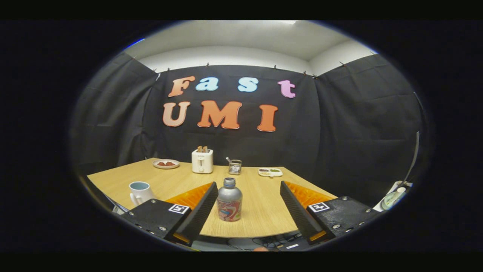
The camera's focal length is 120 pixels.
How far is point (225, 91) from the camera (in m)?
0.995
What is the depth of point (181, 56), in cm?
98.7
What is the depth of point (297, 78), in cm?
102.3
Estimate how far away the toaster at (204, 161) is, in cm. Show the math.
True size ≈ 13.5 cm
Endpoints: (191, 161), (213, 161)
Size in pixels = 213 - 191 = 22 px
Distance = focal length * true size / size in pixels = 120 * 13.5 / 22 = 73.6 cm
